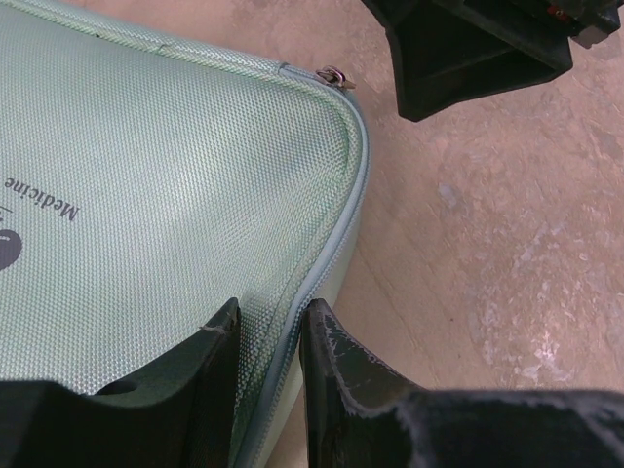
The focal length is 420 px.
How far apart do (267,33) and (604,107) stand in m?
0.218

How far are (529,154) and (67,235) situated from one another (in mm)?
242

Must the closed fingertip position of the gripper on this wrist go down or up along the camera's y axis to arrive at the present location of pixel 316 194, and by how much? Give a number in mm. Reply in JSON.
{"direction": "up", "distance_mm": 41}

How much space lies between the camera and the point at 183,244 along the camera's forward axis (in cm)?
15.8

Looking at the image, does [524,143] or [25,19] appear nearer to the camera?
[25,19]

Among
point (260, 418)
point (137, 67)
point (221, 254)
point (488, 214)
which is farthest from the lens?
point (488, 214)

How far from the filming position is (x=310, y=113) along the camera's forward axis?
16.5 cm

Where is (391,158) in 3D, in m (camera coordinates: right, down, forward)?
(0.047, -0.045, 0.252)

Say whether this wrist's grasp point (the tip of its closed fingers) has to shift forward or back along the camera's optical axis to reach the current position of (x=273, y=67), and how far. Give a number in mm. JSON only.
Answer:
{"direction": "forward", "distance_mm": 25}

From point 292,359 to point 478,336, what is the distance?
11.9 centimetres

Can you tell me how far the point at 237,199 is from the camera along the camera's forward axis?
161mm

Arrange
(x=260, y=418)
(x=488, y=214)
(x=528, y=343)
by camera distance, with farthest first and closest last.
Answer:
(x=488, y=214) → (x=528, y=343) → (x=260, y=418)

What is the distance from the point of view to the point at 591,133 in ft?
0.812

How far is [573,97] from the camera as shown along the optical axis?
256 millimetres

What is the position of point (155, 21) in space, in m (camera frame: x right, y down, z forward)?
(-0.115, -0.156, 0.304)

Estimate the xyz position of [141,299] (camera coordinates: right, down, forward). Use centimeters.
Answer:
(-6.2, 2.4, 15.0)

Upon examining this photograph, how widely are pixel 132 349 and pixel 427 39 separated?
0.504ft

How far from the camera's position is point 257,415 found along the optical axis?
130 mm

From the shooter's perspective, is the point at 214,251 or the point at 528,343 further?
the point at 528,343

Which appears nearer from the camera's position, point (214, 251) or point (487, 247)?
point (214, 251)

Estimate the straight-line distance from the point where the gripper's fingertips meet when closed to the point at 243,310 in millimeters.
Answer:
13

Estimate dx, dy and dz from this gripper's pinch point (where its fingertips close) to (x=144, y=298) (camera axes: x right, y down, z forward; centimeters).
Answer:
(-5.0, -0.3, 0.3)

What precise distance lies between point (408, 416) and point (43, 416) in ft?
0.098

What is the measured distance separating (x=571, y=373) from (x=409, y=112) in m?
0.150

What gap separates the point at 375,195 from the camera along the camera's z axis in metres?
0.245

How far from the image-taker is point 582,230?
229 mm

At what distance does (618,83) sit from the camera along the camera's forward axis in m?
0.257
